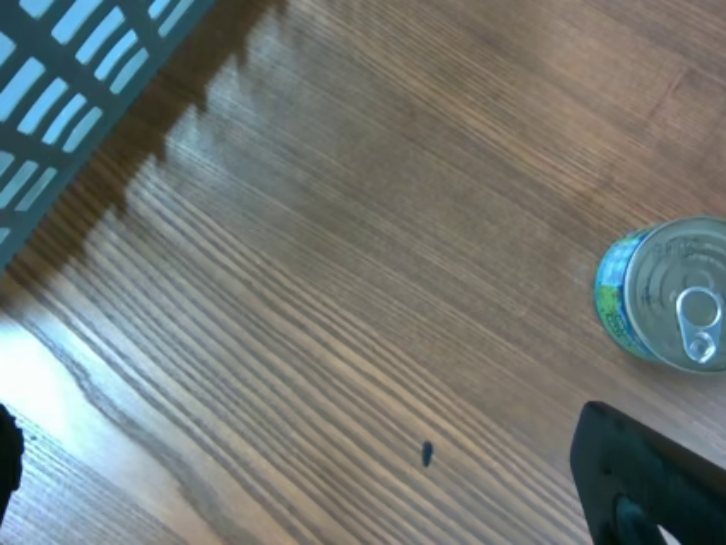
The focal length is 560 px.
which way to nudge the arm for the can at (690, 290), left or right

Pretty sure it's right.

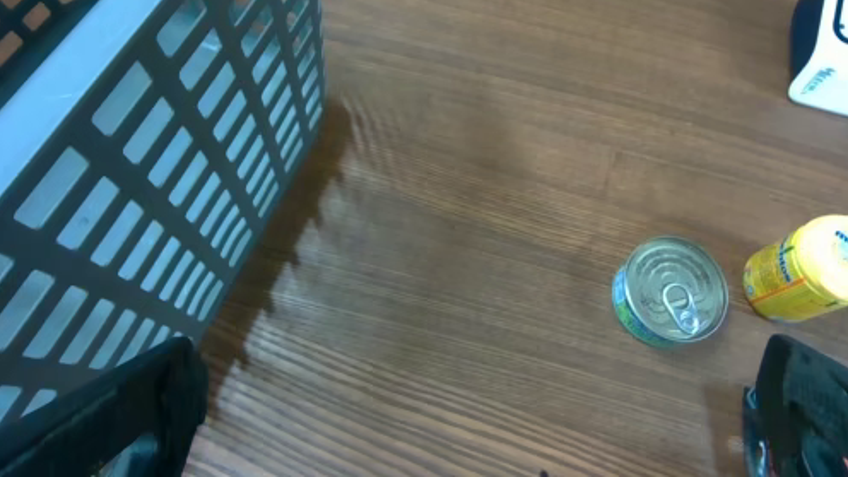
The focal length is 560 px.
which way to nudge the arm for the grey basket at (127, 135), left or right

Pretty sure it's left.

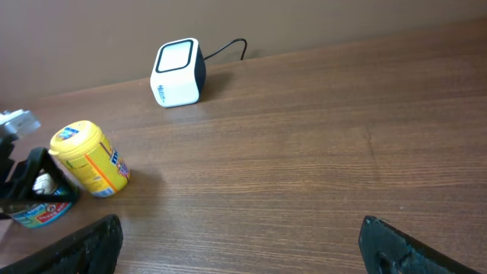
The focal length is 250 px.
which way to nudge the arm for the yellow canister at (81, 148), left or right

Pretty sure it's left.

